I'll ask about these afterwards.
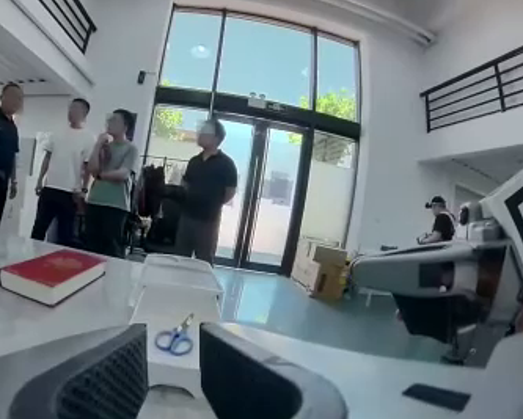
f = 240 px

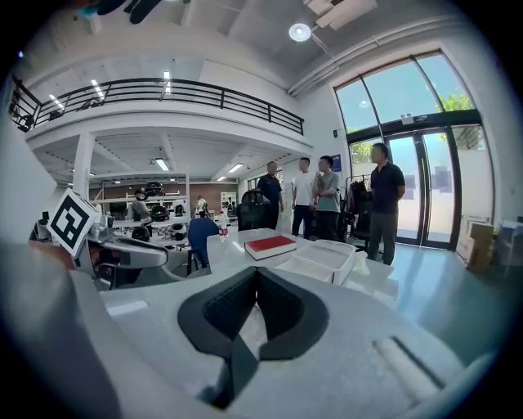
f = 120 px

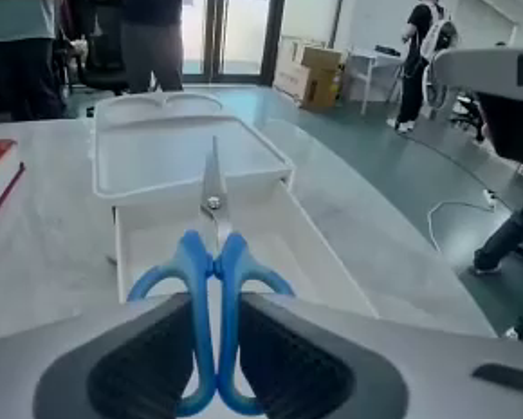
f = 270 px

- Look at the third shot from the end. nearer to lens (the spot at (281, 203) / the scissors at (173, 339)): the scissors at (173, 339)
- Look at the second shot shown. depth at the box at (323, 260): 1.3 feet
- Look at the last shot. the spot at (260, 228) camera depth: 1.0 feet
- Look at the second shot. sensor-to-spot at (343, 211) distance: 7.9 feet
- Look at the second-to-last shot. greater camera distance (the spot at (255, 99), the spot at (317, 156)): the spot at (317, 156)
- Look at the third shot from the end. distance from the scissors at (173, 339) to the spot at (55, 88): 14.0 feet
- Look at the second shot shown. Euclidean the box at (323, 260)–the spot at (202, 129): 8.3 feet
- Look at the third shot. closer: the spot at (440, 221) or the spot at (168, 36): the spot at (168, 36)
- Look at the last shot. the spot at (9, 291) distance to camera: 0.6 feet
